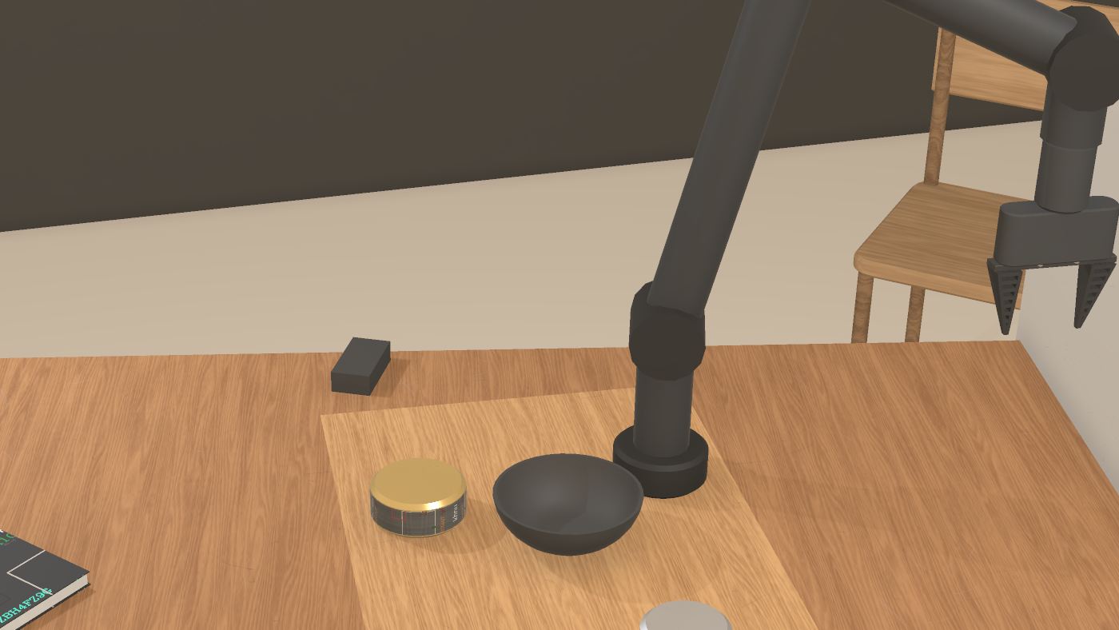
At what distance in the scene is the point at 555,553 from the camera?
5.264 ft

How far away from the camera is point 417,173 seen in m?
4.681

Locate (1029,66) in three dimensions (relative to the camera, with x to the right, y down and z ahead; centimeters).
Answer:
(38.3, -20.2, 153.8)

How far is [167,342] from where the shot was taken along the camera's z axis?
393.4cm

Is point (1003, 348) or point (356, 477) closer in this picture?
point (356, 477)

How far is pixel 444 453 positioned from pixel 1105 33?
0.702 m

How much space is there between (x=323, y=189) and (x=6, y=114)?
2.523 feet

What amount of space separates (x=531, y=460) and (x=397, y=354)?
314mm

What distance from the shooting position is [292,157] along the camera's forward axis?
14.950ft

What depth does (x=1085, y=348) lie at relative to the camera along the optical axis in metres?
1.815

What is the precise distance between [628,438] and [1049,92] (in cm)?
48.7

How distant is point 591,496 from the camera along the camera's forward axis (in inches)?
66.38

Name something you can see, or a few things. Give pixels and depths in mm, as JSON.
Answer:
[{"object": "can", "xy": [418, 497], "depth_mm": 1639}, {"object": "bowl", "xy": [567, 502], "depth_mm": 1687}]

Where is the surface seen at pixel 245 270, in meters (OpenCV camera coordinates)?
(-0.707, -0.100, 4.251)

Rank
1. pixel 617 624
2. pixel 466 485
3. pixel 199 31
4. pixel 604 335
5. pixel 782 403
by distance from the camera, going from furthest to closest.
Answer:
1. pixel 199 31
2. pixel 604 335
3. pixel 782 403
4. pixel 466 485
5. pixel 617 624

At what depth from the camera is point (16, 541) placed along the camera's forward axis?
1604 mm

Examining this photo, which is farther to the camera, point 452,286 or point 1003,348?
point 452,286

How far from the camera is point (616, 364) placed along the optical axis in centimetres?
193.8
